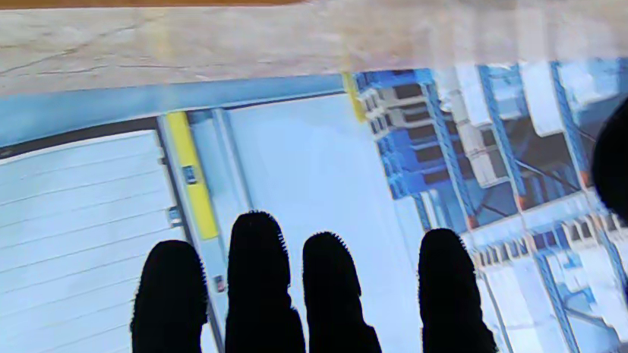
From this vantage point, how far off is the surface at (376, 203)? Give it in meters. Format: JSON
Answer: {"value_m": 0.515}
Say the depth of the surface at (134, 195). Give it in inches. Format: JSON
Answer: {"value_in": 17.5}
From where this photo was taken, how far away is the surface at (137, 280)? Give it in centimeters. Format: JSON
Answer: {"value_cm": 43.2}
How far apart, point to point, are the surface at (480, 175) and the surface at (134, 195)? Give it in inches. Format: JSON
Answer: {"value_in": 17.1}
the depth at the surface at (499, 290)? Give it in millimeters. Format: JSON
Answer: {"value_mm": 537}
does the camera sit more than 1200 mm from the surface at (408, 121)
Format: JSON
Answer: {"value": false}
